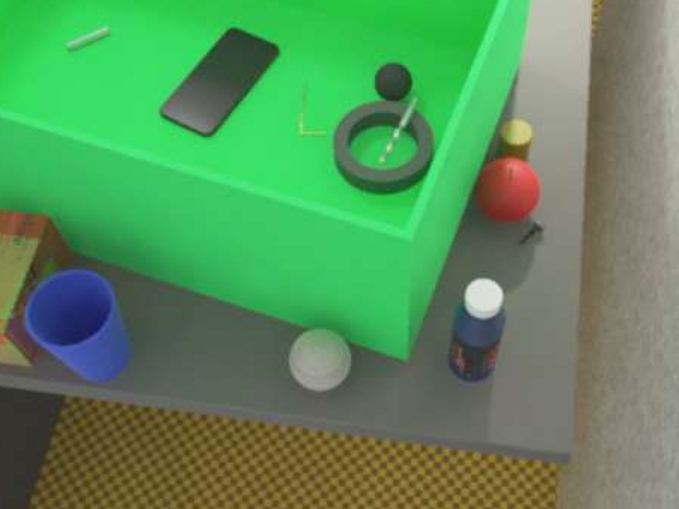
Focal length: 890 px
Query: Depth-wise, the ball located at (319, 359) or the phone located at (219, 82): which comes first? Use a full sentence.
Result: From the camera's viewpoint, the closer of the ball located at (319, 359) and the phone located at (219, 82) is the ball.
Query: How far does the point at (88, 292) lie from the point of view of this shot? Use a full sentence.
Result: The point at (88, 292) lies at roughly 82.2 cm from the camera.
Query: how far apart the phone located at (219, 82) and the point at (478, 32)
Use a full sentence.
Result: The phone located at (219, 82) and the point at (478, 32) are 29.8 cm apart.
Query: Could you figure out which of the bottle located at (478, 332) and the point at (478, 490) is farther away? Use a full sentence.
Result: For the bottle located at (478, 332) versus the point at (478, 490), the deeper object is the point at (478, 490).
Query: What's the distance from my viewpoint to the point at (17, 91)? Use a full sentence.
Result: The range from the camera to the point at (17, 91) is 103.8 cm.
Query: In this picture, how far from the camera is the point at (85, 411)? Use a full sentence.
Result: Seen from the camera, the point at (85, 411) lies at a depth of 185.2 cm.
